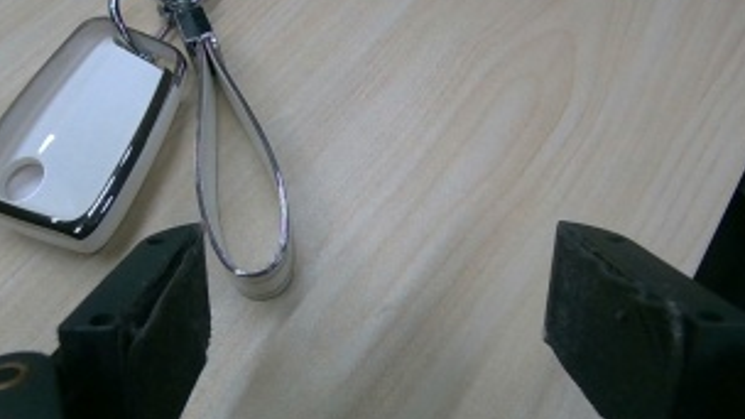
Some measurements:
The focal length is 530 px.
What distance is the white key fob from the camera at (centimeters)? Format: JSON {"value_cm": 13.9}
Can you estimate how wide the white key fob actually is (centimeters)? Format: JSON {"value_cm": 4.1}
